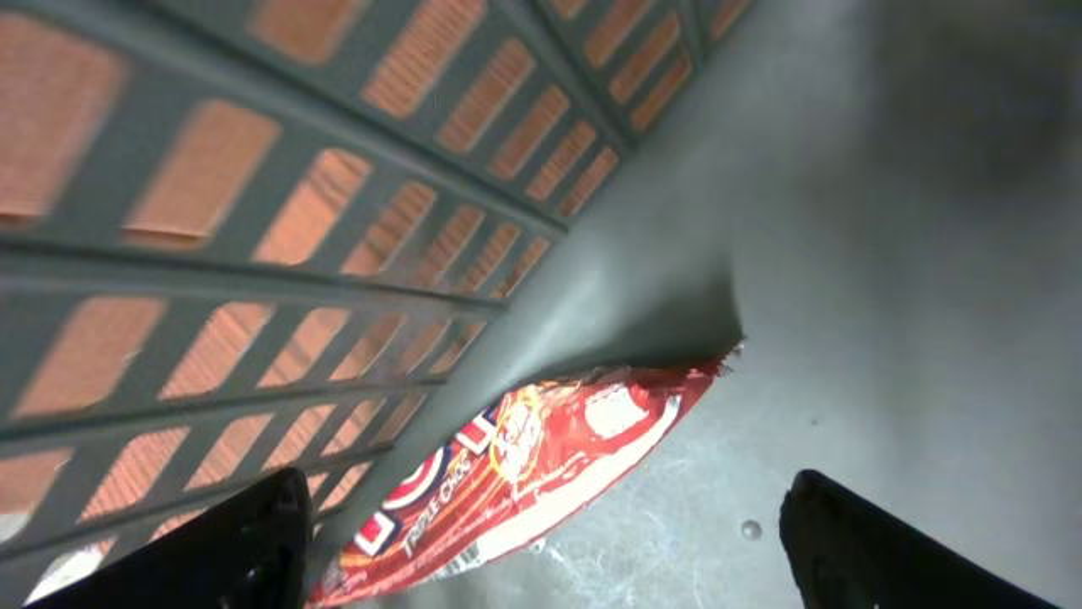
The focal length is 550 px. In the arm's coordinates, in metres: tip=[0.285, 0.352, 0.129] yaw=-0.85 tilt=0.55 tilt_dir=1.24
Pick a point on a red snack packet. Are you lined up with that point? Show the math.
Red snack packet: at (546, 449)
Spot straight below the gripper: (611, 424)
Gap right in the picture ≈ -0.025 m
Gap up in the picture ≈ -0.013 m
Picture right, in the arm's axes = (cos(yaw), sin(yaw)) = (cos(-0.85), sin(-0.85)) = (0.660, -0.751)
Picture up, in the arm's axes = (-sin(yaw), cos(yaw)) = (0.751, 0.660)
Move = gap right × picture right + gap up × picture up = -0.025 × (0.660, -0.751) + (-0.013) × (0.751, 0.660) = (-0.026, 0.010) m
Target = tip + move = (0.285, 0.352) + (-0.026, 0.010) = (0.259, 0.362) m
Distance to move = √((-0.026)² + 0.010²) = 0.028 m
Lined up (within 0.02 m)? 0.028 ≥ 0.02, so no
